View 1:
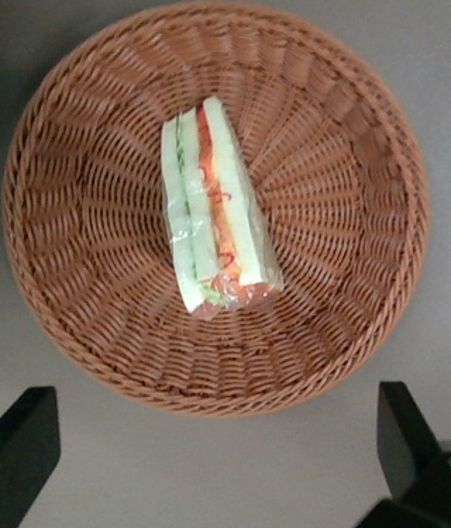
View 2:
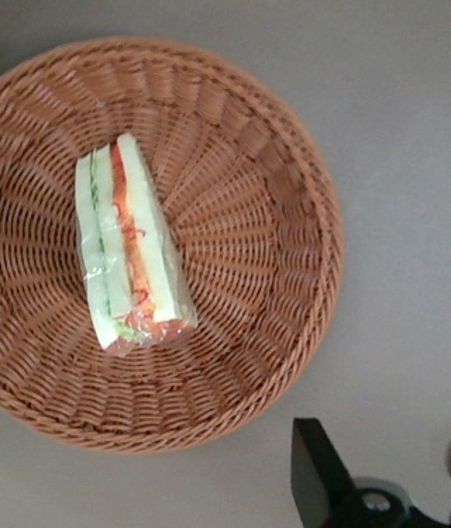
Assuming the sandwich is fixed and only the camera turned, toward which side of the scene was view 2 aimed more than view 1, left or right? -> right
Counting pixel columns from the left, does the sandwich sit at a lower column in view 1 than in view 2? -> no
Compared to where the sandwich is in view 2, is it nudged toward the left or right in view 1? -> right
